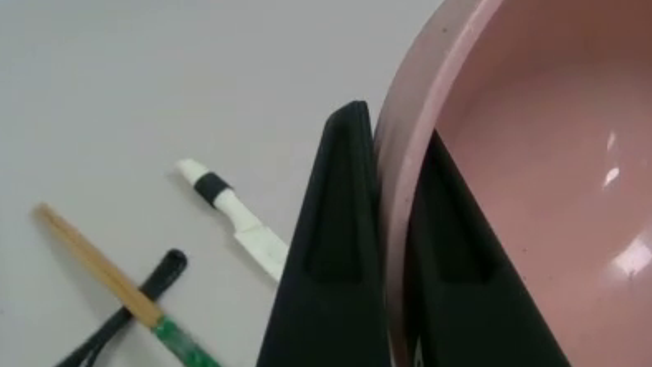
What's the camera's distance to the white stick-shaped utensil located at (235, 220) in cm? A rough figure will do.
44 centimeters
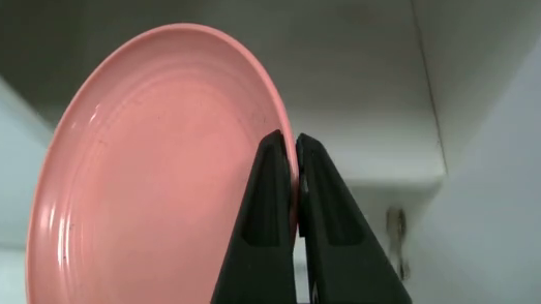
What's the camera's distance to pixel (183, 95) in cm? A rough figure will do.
16 centimeters
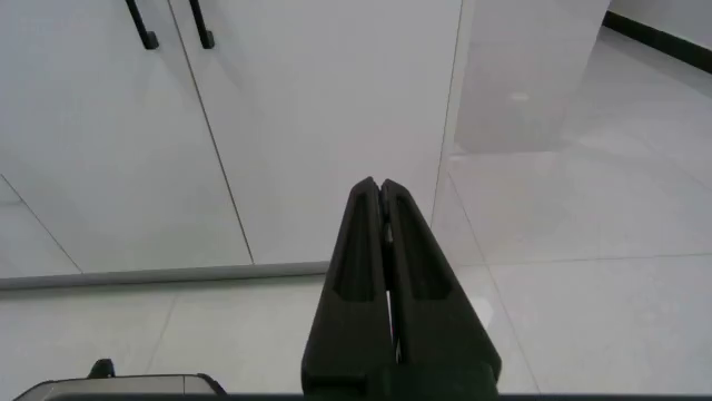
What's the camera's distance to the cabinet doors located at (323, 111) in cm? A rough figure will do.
56 centimeters
